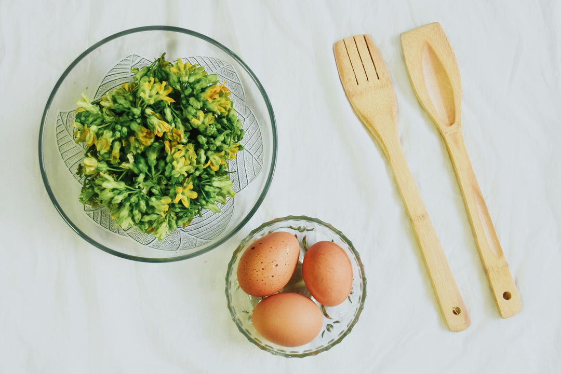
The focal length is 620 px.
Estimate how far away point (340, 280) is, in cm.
54.5
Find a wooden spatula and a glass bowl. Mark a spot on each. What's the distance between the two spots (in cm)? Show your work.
Wooden spatula: at (448, 121), depth ≈ 63.4 cm
Glass bowl: at (118, 72), depth ≈ 57.2 cm
Gap in the image plane ≈ 32.2 cm
Depth gap = 63.4 - 57.2 = 6.2 cm
Straight-line distance = √(gap in the image plane² + depth gap²) = √(32.2² + 6.2²) = 32.8 cm
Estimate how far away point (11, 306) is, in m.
0.605
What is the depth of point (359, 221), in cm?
62.5
